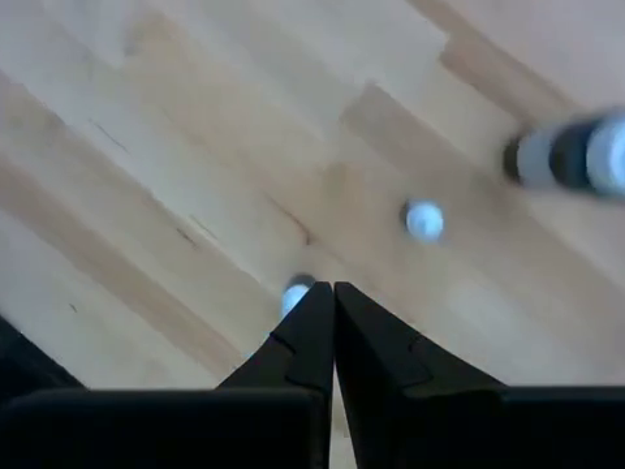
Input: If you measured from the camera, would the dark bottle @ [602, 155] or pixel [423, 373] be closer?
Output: Pixel [423, 373].
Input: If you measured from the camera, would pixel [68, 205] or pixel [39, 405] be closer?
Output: Pixel [39, 405].
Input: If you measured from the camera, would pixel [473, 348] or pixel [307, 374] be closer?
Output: Pixel [307, 374].
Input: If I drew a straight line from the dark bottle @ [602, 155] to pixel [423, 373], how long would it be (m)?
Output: 0.130 metres.
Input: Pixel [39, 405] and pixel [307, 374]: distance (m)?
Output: 0.036 metres.
